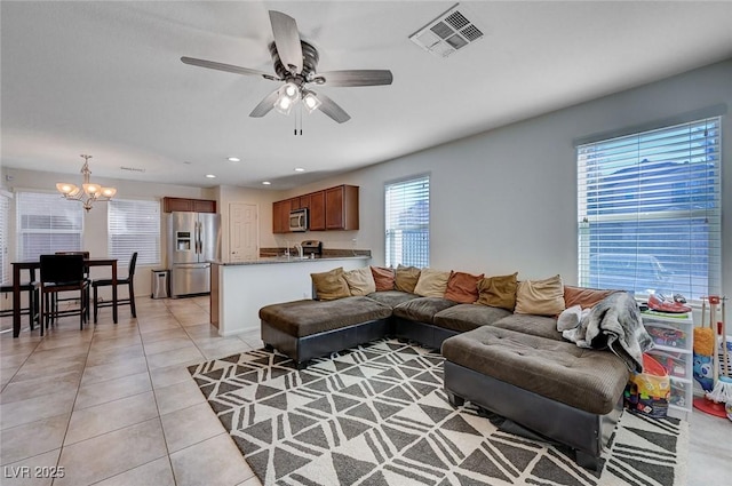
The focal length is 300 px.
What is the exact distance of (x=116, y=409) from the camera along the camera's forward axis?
85.8 inches

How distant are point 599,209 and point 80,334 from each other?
6.26m

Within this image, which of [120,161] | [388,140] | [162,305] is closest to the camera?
[388,140]

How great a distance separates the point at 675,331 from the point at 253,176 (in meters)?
6.38

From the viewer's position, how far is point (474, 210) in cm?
385

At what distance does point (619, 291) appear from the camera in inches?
103

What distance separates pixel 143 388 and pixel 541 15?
12.9 ft

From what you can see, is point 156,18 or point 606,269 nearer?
point 156,18

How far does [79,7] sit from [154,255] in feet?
20.4

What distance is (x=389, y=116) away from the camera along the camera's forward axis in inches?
125

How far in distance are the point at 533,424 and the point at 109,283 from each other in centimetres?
587

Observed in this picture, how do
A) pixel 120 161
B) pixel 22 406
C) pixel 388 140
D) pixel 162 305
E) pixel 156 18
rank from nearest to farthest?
pixel 156 18 < pixel 22 406 < pixel 388 140 < pixel 120 161 < pixel 162 305

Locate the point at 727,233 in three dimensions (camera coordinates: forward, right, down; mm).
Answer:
(2234, 2716, -69)

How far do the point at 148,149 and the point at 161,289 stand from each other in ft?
11.6

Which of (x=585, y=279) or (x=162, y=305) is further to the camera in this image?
(x=162, y=305)

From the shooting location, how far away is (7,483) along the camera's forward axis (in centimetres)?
153

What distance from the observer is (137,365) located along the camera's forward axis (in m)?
2.95

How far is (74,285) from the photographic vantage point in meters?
4.10

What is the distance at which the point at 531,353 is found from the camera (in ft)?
6.61

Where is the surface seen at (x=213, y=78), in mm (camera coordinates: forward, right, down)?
(2385, -1223, -1319)

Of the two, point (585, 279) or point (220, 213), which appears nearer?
point (585, 279)

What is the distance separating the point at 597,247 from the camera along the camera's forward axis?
2900 mm

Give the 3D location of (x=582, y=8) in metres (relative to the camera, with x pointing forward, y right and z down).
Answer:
(1.71, 1.25, -1.35)
